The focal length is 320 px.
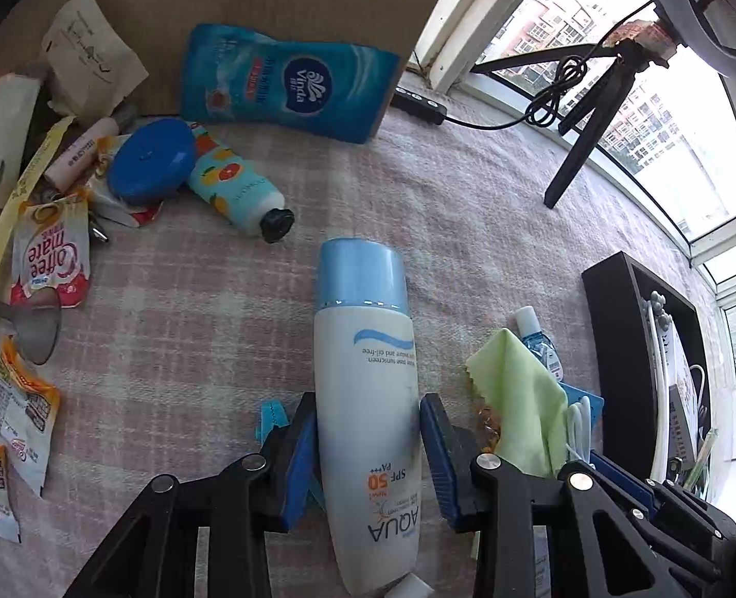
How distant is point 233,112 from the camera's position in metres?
0.154

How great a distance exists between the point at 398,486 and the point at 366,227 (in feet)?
0.410

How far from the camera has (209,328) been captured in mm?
122

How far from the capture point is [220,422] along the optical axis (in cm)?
11.1

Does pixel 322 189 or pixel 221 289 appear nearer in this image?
pixel 221 289

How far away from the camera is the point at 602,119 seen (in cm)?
17.8

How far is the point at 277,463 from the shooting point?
76 millimetres

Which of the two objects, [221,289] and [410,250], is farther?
[410,250]

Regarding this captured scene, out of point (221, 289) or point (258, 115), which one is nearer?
point (221, 289)

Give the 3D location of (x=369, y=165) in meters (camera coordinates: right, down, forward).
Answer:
(0.001, -0.083, 0.186)

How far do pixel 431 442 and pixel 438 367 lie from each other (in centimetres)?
6.0

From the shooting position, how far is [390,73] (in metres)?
0.152

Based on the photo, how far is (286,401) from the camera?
123mm

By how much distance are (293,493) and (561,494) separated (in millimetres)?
72

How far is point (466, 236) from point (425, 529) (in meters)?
0.167

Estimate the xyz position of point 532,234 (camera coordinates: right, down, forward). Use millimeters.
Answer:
(129, -52, 221)

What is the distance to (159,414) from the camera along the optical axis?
0.102 metres
